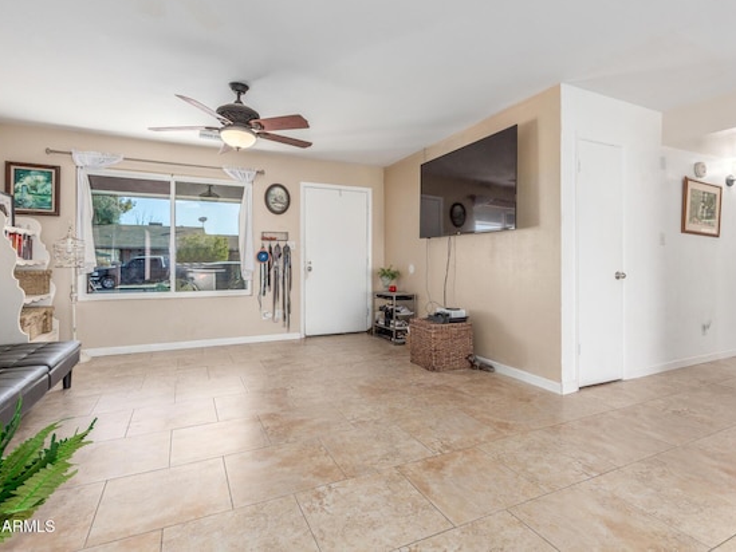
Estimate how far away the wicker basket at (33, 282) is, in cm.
396.3
